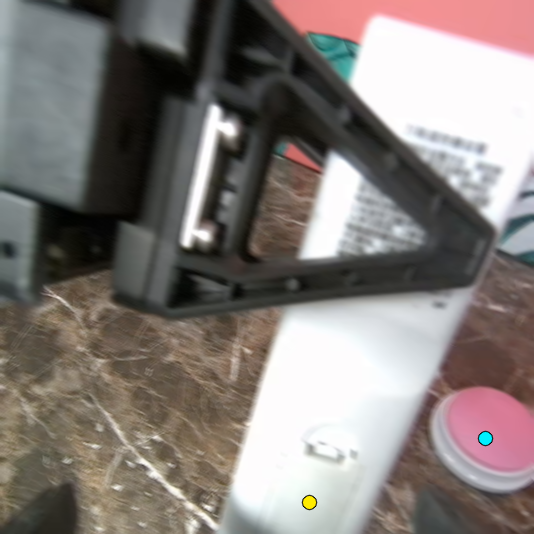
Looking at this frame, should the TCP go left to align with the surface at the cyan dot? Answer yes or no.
no
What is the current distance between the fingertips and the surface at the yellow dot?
1.2 inches
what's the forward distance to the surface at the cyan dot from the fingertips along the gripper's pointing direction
6.2 inches
